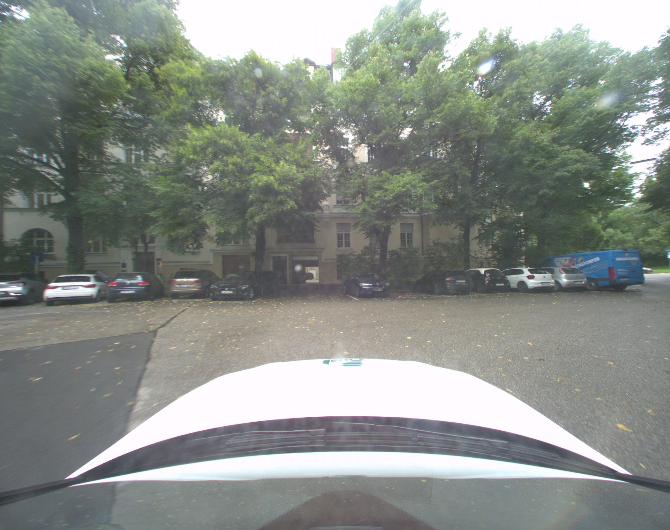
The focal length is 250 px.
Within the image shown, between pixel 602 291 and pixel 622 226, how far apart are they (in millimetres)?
82769

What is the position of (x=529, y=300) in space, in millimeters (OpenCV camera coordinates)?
(7966, 1506, 10509)

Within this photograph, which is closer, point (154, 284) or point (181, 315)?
point (181, 315)

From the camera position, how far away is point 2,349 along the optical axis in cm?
497

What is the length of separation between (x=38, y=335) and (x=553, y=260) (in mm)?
24470

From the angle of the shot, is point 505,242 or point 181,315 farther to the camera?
point 505,242

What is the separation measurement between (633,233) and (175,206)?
106 meters

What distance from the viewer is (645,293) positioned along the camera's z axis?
42.0ft

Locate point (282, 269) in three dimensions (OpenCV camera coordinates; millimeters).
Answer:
(-5288, 550, 23339)

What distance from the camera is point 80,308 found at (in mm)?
10563

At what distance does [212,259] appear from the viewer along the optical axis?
72.9ft

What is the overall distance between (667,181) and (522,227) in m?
18.2

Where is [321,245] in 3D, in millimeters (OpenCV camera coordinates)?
(-1663, -1651, 23346)

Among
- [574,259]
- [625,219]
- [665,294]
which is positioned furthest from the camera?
[625,219]

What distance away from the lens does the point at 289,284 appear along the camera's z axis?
897 inches

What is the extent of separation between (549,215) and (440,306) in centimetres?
1815

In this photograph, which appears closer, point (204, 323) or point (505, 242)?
point (204, 323)

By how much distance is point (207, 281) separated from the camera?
1381 centimetres

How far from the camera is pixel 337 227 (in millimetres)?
23735

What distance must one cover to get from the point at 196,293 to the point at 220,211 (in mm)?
4550

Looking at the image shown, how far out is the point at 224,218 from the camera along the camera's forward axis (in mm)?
11198

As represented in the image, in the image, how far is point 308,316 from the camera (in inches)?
302

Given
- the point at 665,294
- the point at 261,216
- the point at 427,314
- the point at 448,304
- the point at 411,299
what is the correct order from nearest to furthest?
the point at 427,314, the point at 448,304, the point at 261,216, the point at 411,299, the point at 665,294
